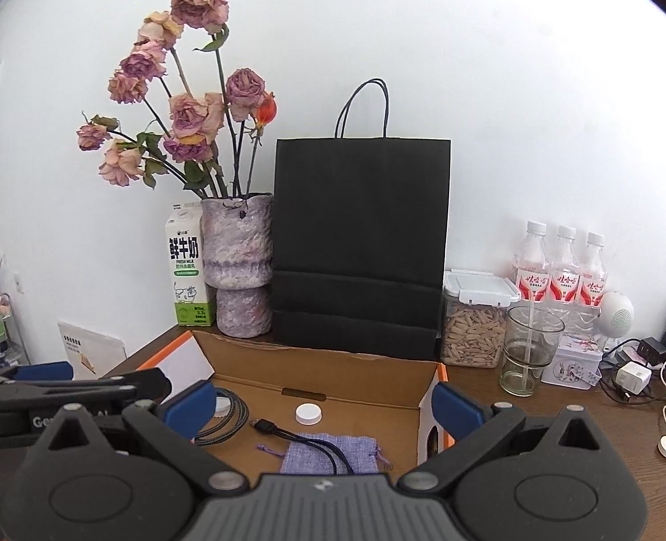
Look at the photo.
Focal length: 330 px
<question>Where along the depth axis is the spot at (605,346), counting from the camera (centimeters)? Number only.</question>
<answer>42.4</answer>
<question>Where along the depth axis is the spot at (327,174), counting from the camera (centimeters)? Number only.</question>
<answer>44.6</answer>
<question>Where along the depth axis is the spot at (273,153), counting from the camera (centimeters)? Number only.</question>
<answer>55.3</answer>
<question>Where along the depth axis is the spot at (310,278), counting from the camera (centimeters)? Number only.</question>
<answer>47.8</answer>
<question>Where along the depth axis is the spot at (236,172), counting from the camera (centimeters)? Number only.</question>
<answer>45.2</answer>
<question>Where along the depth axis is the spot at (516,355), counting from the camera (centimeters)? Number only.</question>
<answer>37.0</answer>
